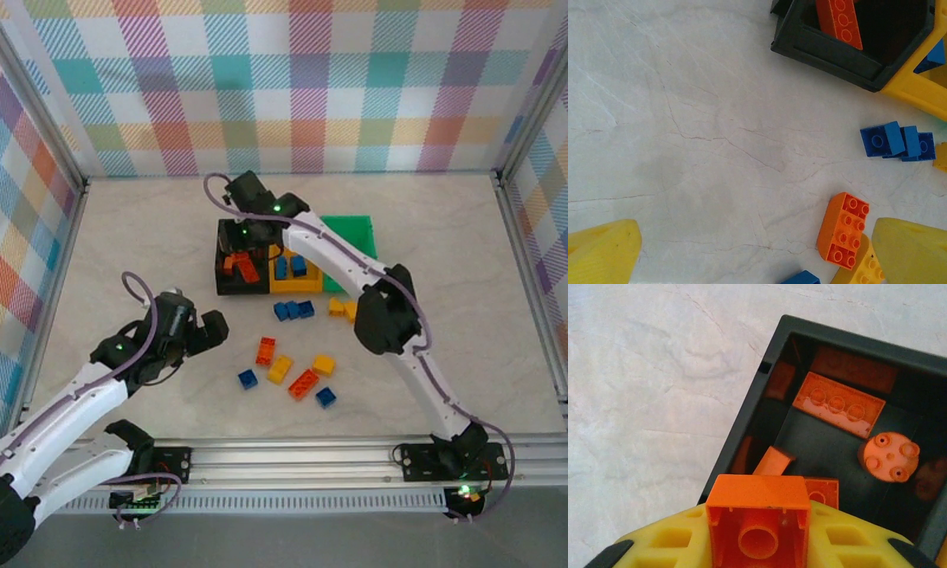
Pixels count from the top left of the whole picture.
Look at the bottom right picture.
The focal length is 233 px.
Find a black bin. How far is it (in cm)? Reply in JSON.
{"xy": [745, 432], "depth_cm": 14.1}
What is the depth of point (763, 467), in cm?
17.8
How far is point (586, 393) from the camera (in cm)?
29.7
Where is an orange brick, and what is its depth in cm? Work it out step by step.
Position in the image: (758, 506)
Edge pixels: (708, 521), (808, 521)
Apparent span = 808 - 708 = 100 px
Physical span ≈ 3.0 cm
Distance from the camera = focal length · physical span / apparent span = 233 · 3.0 / 100 = 7.0 cm
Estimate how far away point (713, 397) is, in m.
0.239
